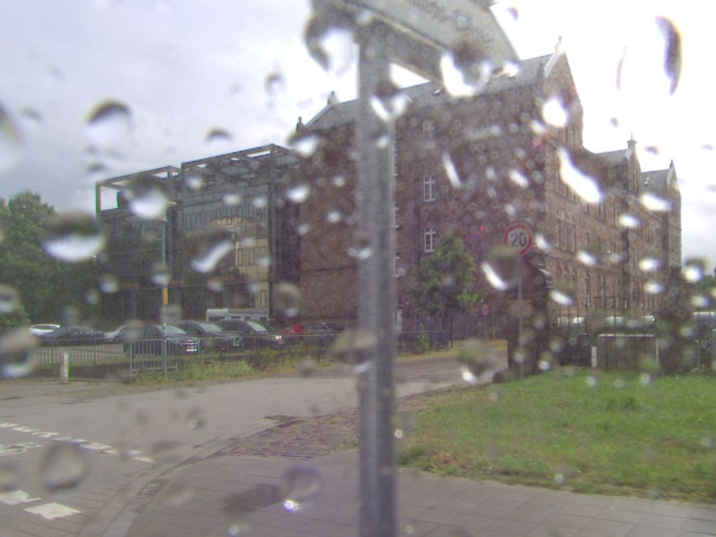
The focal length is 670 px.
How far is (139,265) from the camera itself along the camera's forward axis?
72.6 meters

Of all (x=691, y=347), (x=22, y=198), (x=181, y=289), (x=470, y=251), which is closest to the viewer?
(x=691, y=347)

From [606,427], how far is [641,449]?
3.46 ft

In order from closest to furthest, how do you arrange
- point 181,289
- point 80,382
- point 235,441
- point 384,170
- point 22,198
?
point 384,170 → point 235,441 → point 80,382 → point 181,289 → point 22,198

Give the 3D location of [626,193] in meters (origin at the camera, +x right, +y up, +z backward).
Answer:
(27.24, 7.35, -66.64)

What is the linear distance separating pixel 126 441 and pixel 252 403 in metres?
3.96

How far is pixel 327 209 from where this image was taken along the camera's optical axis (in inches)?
2270

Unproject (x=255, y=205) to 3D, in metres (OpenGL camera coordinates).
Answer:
(-9.31, 5.52, -62.92)

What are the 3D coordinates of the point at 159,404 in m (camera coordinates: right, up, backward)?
(-3.66, -2.43, -12.51)

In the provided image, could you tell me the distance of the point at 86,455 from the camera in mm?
7677

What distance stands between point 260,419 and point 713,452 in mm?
6981

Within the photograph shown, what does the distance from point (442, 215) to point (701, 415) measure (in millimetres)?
43514

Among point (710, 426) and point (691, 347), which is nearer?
point (710, 426)

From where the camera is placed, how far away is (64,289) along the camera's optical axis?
7217cm

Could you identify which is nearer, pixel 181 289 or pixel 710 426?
pixel 710 426

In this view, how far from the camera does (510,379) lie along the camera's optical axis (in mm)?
12693

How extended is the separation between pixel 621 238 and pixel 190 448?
6524 cm

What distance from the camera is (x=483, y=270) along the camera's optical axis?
48.6 meters

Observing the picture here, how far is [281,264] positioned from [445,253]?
2224 centimetres

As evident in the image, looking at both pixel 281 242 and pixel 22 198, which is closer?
pixel 281 242

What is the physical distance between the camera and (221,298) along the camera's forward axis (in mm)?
65071

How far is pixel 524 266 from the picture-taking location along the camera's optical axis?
49.0 ft

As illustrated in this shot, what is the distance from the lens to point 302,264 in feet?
193
